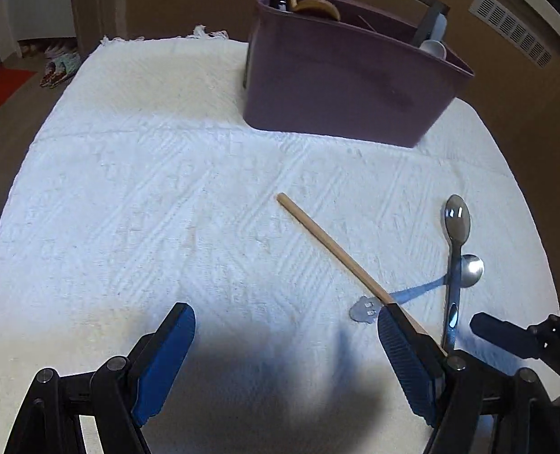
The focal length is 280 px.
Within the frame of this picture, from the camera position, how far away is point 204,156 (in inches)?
7.65

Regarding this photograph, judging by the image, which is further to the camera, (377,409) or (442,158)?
(442,158)

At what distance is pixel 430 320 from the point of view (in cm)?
17.2

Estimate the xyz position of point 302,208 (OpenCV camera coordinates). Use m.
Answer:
(0.015, -0.012, 0.191)

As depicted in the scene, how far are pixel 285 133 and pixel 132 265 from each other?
0.156 m

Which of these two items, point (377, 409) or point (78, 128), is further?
point (78, 128)

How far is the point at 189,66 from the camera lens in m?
0.245

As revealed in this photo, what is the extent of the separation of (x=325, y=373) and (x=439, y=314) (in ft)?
0.329

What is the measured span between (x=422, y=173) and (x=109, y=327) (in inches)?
11.09

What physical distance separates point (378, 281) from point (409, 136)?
0.153 metres

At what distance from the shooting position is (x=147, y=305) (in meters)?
0.140

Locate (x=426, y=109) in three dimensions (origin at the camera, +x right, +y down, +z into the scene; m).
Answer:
(0.129, -0.105, 0.207)

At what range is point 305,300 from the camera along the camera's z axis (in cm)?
16.1

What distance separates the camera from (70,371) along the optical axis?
4.28 inches

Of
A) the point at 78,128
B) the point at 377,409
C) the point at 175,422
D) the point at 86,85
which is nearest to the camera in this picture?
the point at 175,422

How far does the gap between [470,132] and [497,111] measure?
19.60 inches

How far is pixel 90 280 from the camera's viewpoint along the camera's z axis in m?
0.137

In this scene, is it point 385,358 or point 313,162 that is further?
point 313,162

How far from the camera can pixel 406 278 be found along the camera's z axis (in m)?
0.184

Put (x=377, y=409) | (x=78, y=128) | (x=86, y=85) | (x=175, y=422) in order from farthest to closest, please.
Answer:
(x=86, y=85), (x=78, y=128), (x=377, y=409), (x=175, y=422)

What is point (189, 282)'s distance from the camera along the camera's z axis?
152 mm

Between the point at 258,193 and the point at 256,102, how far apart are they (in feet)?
0.236

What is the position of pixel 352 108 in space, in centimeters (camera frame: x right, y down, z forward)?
(5.8, -9.6, 20.5)
